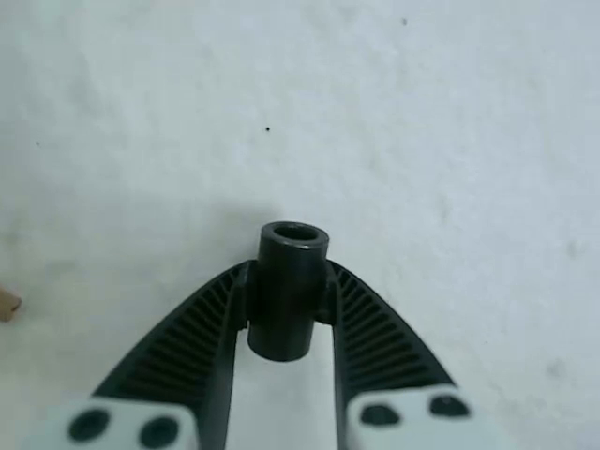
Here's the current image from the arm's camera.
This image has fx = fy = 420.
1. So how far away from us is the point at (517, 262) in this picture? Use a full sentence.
The z-distance from the camera to the point at (517, 262) is 17.7 centimeters.
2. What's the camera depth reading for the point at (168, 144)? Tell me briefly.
The depth of the point at (168, 144) is 15.7 centimeters.
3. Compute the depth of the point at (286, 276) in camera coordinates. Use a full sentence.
The distance from the camera to the point at (286, 276) is 12.3 centimeters.
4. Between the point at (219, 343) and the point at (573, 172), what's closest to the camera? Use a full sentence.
Comparing the point at (219, 343) with the point at (573, 172), the nearer to the camera is the point at (219, 343).
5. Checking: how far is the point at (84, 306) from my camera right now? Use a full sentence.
The distance from the camera to the point at (84, 306) is 15.7 centimeters.
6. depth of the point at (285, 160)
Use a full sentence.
The point at (285, 160) appears at a camera distance of 16.3 centimeters.
